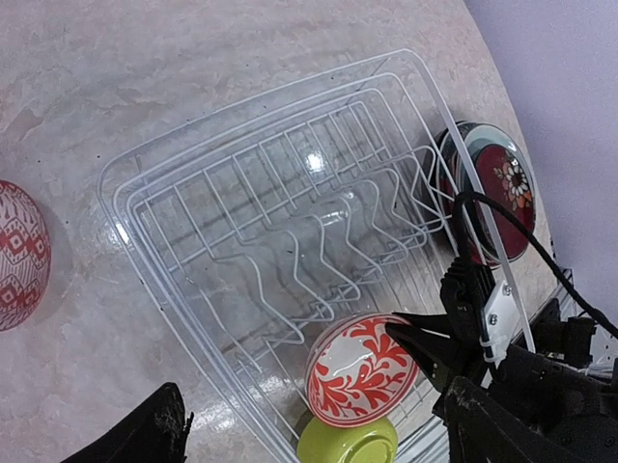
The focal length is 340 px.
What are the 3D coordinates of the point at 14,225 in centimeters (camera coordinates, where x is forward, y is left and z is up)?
(18.0, 21.2, 0.5)

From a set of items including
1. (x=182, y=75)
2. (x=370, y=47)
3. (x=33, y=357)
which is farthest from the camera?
(x=370, y=47)

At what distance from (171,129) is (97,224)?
0.11 m

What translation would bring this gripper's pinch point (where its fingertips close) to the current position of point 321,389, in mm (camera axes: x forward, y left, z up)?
(172, -8, -81)

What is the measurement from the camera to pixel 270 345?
32.5 cm

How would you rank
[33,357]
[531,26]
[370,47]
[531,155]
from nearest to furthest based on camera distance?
[33,357] → [370,47] → [531,26] → [531,155]

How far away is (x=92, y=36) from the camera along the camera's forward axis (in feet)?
0.87

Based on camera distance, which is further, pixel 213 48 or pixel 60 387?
pixel 213 48

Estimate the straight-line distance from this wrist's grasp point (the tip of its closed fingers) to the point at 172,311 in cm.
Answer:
23.3

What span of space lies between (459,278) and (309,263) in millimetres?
184

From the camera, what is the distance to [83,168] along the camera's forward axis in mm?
262

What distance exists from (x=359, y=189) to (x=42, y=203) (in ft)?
1.09

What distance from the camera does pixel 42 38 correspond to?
0.24m

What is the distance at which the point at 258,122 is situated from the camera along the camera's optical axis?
0.34 metres

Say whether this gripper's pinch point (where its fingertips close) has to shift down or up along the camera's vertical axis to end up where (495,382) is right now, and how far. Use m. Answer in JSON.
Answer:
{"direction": "down", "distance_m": 0.058}

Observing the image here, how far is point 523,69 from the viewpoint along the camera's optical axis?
0.58 m

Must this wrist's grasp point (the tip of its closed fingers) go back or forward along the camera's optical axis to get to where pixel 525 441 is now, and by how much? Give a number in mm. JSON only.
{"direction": "back", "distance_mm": 40}

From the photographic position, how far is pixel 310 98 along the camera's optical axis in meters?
0.36

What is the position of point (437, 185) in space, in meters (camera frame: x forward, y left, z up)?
(0.400, -0.158, 0.058)

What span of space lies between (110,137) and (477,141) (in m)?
0.43

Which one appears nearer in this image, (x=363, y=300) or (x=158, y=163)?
(x=158, y=163)

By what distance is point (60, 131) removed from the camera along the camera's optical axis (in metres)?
0.25

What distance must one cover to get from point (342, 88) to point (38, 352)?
0.43 metres

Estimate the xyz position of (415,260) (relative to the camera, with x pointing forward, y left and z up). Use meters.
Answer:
(0.415, -0.133, -0.036)

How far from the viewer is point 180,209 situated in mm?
301

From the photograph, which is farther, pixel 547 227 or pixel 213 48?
pixel 547 227

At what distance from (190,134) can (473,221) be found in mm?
332
